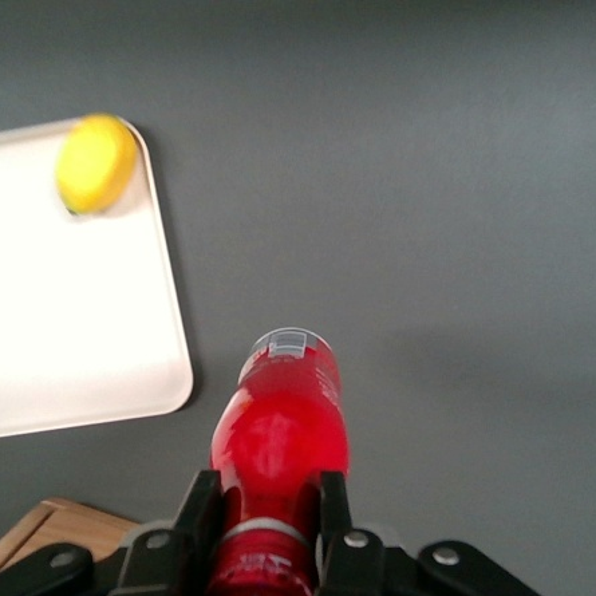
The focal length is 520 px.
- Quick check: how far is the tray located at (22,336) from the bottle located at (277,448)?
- Roughly 0.408 metres
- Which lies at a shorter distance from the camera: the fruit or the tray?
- The fruit
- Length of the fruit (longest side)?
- Roughly 0.085 metres
